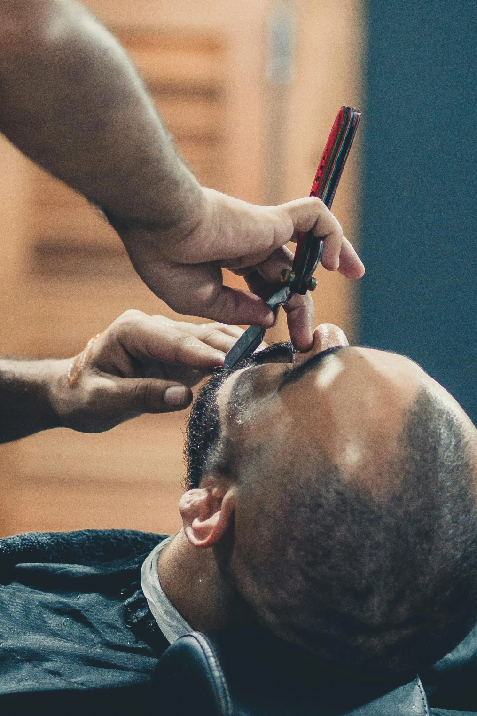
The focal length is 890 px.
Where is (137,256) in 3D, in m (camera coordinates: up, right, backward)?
(0.12, -0.12, -1.10)

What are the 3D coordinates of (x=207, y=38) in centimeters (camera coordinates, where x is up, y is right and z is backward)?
(98, -9, -273)

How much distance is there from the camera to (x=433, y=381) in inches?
45.3

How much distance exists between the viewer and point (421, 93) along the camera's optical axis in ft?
9.81

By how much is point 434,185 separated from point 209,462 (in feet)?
6.63

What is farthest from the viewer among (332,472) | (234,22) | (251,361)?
(234,22)

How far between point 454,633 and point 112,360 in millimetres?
689

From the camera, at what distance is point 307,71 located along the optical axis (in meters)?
2.70

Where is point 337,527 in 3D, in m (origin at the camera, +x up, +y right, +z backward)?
(-0.20, 0.12, -1.04)

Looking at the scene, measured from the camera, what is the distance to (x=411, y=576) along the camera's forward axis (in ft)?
3.42

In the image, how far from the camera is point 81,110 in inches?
35.2

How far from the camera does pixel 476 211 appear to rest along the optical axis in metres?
3.00

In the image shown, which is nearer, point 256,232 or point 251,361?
point 256,232

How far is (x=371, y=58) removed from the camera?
299 centimetres

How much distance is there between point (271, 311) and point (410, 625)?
17.7 inches

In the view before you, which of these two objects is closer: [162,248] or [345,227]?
[162,248]

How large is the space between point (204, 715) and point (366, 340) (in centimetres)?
215

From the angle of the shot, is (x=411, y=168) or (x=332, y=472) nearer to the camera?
(x=332, y=472)

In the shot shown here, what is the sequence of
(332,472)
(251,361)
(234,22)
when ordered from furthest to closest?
(234,22), (251,361), (332,472)

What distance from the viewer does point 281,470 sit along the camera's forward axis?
3.60 feet

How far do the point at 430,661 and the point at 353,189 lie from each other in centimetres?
192

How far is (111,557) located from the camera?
1.60 meters

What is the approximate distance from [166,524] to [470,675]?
144cm
